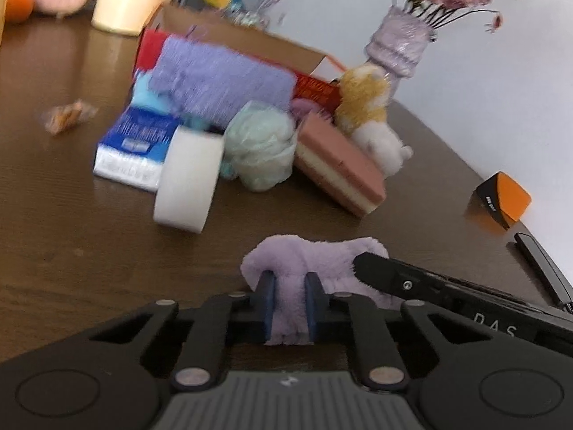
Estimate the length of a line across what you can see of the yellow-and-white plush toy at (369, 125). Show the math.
Real size: about 12.7 cm
Edges: (349, 69), (388, 176)
Size in pixels = sqrt((388 - 349)^2 + (176 - 69)^2) = 114 px
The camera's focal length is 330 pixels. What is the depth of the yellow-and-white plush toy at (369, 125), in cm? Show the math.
Depth = focal length * real size / size in pixels = 330 * 12.7 / 114 = 36.8 cm
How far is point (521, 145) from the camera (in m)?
0.617
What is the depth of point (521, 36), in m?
0.596
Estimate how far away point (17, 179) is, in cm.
16.6
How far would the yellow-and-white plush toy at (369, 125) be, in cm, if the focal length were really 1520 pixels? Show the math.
Depth = focal length * real size / size in pixels = 1520 * 12.7 / 114 = 169.3 cm
